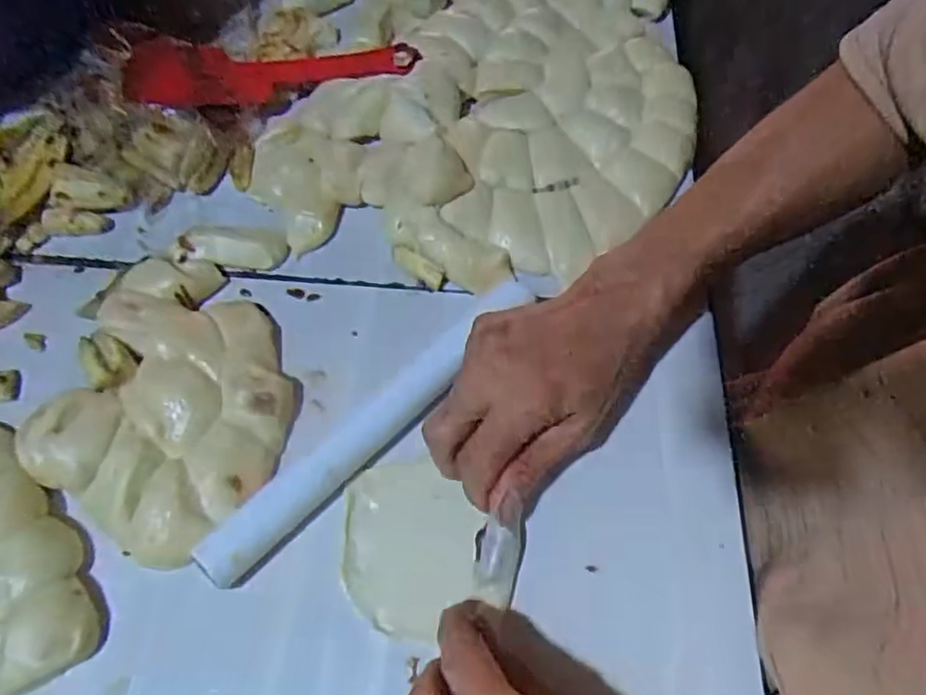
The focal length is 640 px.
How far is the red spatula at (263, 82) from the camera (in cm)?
45.4
